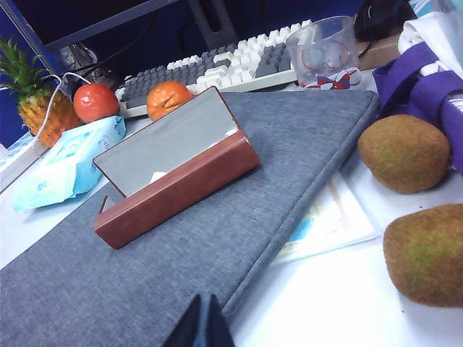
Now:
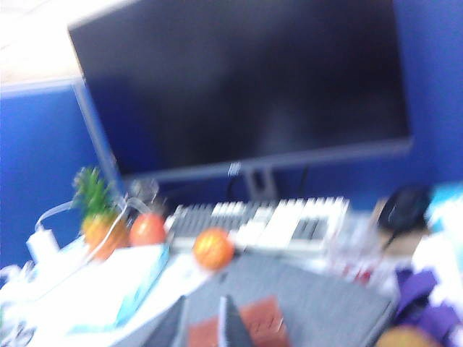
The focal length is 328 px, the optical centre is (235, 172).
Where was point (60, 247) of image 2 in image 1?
[6, 147]
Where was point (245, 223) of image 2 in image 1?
[203, 74]
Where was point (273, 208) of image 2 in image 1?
[232, 50]
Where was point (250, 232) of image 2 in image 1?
[210, 80]
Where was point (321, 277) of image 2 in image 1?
[291, 98]
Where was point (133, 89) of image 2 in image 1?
out of view
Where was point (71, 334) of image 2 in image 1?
[34, 218]
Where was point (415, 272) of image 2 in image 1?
[399, 59]
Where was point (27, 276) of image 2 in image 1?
out of view
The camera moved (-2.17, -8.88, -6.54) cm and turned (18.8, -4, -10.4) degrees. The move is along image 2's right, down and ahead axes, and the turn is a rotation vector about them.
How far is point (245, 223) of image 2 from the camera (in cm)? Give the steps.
Same point in image 1: (203, 74)
Lens distortion: small
With the camera's turn undone = (203, 74) rotated by (-18.8, 4, 10.4) degrees = (235, 182)
Shift in y = 182 - 223 = -41 px
Pixels from centre = 182 - 172 = 10 px
Depth = (focal length * move down - pixels from centre * move ahead) / shift = (328 * (-8.88) - 10 * (-6.54)) / (-41) = (-2912.64 - (-65.4)) / (-41) = -2847.24 / (-41) = 69.4 cm
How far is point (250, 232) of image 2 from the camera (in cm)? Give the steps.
Same point in image 1: (210, 80)
Lens distortion: small
With the camera's turn undone = (210, 80) rotated by (-18.8, 4, 10.4) degrees = (240, 189)
Shift in y = 189 - 232 = -43 px
Pixels from centre = 189 - 172 = 17 px
Depth = (focal length * move down - pixels from centre * move ahead) / shift = (328 * (-8.88) - 17 * (-6.54)) / (-43) = (-2912.64 - (-111.18)) / (-43) = -2801.46 / (-43) = 65.2 cm
